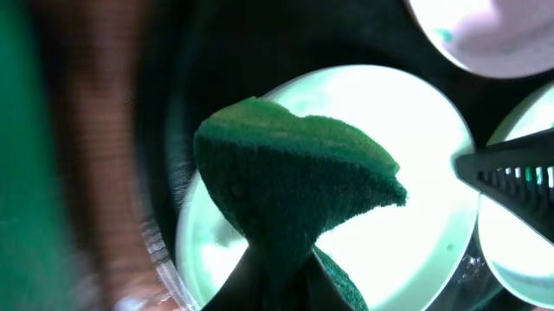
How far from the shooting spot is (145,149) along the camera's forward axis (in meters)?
0.14

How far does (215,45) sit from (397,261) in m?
0.19

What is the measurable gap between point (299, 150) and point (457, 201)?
178 mm

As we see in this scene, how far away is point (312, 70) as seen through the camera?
0.15 meters

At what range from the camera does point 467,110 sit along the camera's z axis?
188 millimetres

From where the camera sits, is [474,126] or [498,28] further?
[474,126]

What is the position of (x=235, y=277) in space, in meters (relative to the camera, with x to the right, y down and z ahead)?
(-0.011, 0.029, 0.067)

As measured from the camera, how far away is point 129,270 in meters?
0.15

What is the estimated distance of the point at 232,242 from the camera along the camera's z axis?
160 millimetres

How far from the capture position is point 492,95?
189 millimetres

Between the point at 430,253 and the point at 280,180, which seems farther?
the point at 430,253

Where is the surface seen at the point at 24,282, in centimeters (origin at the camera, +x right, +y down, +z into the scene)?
(-12.8, 6.4, 14.0)

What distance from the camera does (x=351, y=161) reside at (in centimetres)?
7.5

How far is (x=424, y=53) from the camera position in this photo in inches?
6.62

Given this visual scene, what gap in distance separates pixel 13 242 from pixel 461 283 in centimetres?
30.4

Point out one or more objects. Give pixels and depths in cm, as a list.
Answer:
- sponge (294,180): 7.3 cm

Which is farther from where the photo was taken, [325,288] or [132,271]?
[132,271]
